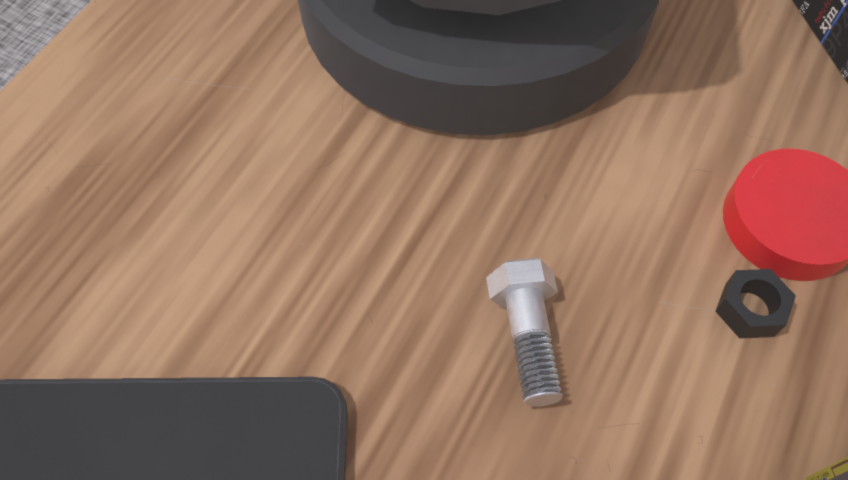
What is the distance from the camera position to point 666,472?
0.228 m

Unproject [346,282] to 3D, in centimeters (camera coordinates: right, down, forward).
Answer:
(-2.6, 1.4, 25.8)

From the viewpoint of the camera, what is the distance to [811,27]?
309 millimetres

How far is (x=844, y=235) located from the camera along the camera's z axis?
25.1 cm

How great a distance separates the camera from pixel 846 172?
26.3 cm

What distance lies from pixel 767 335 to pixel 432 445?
0.111 meters

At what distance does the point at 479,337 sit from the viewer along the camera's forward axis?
24.8 centimetres

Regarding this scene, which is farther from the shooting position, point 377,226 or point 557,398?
point 377,226

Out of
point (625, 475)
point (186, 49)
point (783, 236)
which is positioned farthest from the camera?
point (186, 49)

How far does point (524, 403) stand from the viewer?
230 mm

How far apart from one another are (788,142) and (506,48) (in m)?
0.111

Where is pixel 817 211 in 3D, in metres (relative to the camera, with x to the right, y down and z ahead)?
(0.129, -0.009, 0.256)

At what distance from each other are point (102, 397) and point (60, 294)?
4.5cm

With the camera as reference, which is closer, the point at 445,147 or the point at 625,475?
the point at 625,475

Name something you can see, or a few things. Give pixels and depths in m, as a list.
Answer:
- bolt (529, 325): 0.234 m

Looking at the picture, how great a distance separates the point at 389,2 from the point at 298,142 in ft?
0.195

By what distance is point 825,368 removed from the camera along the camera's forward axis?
0.797 feet

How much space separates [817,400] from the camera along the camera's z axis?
23.8 centimetres
